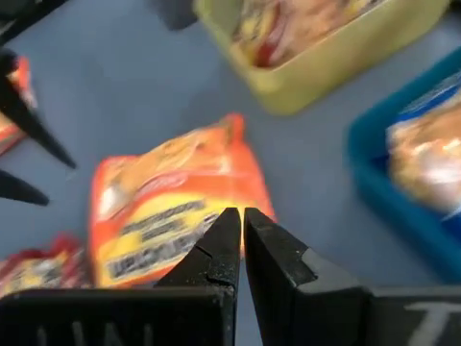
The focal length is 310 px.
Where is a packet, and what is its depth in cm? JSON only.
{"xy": [164, 190], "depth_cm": 22.3}
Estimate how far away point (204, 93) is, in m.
0.309
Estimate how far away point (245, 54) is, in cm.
28.0
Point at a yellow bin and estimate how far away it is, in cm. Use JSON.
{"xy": [288, 86], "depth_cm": 23.0}
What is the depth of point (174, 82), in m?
0.330
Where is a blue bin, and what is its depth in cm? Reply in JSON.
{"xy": [414, 222], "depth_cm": 15.8}
